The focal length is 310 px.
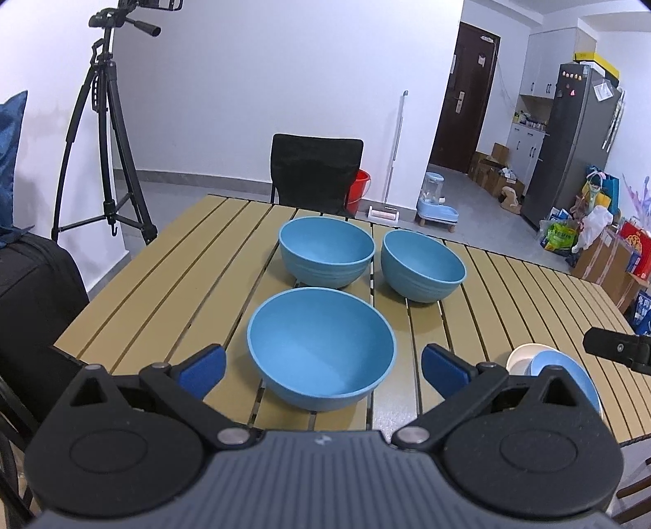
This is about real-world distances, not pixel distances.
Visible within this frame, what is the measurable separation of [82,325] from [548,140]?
3.55 metres

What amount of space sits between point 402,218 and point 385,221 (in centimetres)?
15.5

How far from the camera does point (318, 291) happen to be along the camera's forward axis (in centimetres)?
35.3

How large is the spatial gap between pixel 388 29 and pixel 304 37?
1.652 feet

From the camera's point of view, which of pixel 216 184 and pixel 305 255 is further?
pixel 216 184

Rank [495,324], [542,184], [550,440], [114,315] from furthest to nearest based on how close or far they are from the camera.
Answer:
[542,184]
[495,324]
[114,315]
[550,440]

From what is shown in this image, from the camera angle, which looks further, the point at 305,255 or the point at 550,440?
the point at 305,255

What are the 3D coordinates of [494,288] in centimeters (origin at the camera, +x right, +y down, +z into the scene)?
(33.9, 4.7, 55.3)

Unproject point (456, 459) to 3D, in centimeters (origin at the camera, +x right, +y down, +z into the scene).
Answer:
(2.6, 3.8, 4.7)

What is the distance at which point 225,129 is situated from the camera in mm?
1839

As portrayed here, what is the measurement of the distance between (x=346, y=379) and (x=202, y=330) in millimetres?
189

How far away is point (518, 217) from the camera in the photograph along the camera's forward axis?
2758mm

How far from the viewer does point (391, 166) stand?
1.84m

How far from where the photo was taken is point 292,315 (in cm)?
35.0

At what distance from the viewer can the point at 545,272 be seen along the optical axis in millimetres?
664

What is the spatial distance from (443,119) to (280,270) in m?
4.02

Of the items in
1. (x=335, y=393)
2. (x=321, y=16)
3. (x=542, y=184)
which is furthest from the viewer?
(x=542, y=184)

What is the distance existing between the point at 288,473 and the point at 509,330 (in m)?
0.52

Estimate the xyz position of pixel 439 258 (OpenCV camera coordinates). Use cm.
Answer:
(20.3, -1.1, 52.2)

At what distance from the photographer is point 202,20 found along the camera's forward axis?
1.42m

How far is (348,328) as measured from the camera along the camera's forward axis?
0.35 m

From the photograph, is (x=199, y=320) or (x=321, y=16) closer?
(x=199, y=320)

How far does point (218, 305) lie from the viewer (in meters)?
0.41
